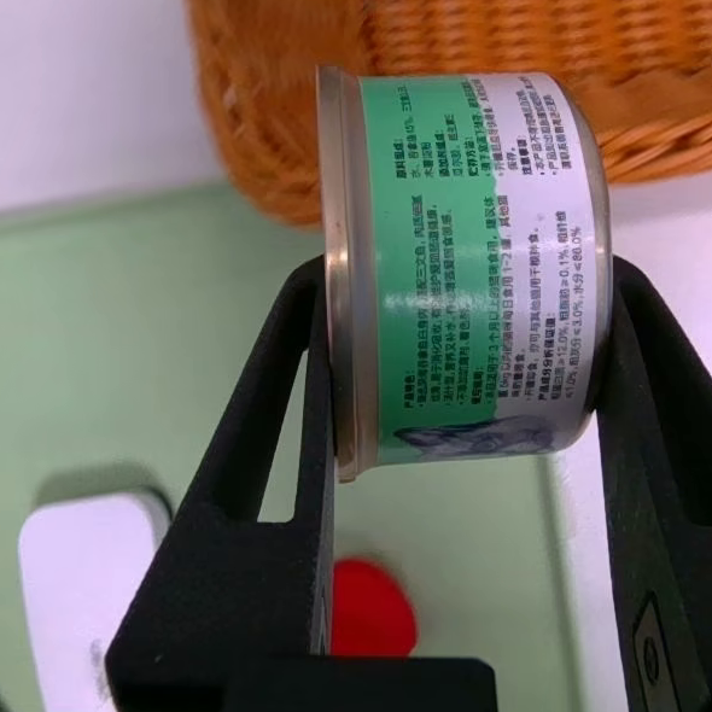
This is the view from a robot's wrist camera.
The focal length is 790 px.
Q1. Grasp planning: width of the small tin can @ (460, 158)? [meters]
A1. About 0.04 m.

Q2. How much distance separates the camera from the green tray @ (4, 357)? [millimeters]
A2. Around 343 mm.

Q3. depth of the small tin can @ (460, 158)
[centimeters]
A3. Around 10 cm.

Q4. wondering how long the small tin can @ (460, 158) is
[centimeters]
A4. Looks like 5 cm.

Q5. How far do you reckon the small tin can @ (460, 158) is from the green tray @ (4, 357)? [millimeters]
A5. Looks like 303 mm.

